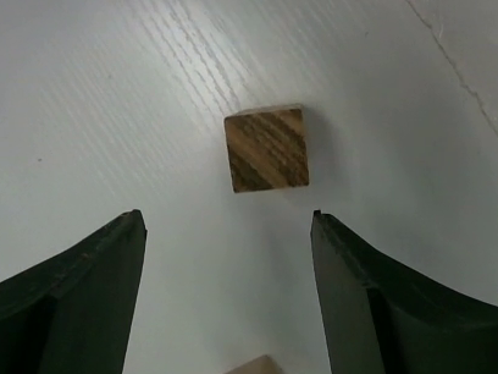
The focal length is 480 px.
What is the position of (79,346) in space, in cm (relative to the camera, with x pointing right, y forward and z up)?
(-3.4, 9.6, -3.2)

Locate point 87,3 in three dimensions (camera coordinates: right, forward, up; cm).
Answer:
(-8.1, 23.3, 9.2)

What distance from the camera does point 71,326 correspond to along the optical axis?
91 mm

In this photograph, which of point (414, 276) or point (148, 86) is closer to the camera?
point (414, 276)

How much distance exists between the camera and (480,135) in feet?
0.735

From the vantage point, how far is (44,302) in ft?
0.270

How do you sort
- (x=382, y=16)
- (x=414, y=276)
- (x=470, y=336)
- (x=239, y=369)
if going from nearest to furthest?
(x=470, y=336)
(x=414, y=276)
(x=382, y=16)
(x=239, y=369)

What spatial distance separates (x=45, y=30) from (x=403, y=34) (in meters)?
0.176

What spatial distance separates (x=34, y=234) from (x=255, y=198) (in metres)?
0.124

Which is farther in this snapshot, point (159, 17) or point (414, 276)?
point (159, 17)

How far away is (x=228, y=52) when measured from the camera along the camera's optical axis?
230 millimetres

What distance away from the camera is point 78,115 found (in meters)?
0.245

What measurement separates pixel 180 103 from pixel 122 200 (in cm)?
6.0

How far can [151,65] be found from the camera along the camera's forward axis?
0.236 metres

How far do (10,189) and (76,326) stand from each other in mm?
191

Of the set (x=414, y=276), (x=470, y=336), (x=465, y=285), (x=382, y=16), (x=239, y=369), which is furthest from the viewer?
(x=239, y=369)

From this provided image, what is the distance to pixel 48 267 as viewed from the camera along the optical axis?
0.100 metres

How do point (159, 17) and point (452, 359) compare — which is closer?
point (452, 359)

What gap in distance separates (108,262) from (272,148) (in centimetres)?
8.5

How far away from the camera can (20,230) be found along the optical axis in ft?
0.860

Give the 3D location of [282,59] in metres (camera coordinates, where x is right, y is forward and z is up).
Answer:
(0.016, 0.228, 0.061)

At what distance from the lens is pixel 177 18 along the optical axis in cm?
23.0

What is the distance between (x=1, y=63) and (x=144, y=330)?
0.161m
